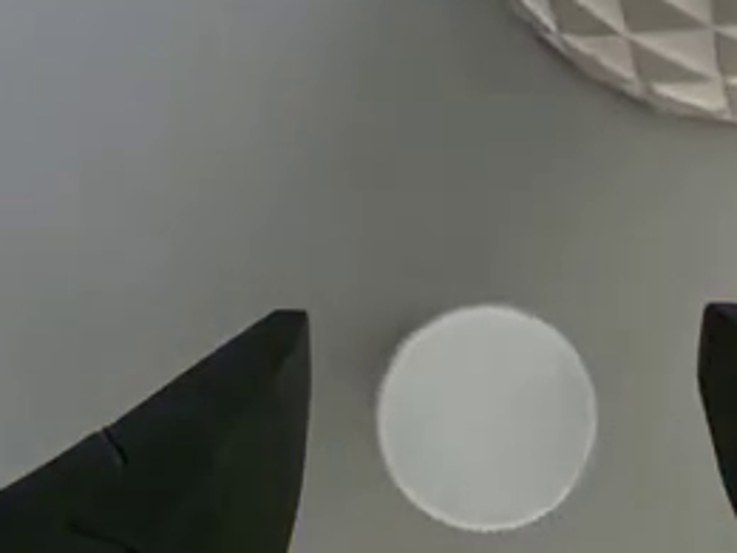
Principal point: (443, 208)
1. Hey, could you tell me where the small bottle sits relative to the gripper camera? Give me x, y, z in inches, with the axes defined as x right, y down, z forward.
(0.3, 1.1, 4.5)
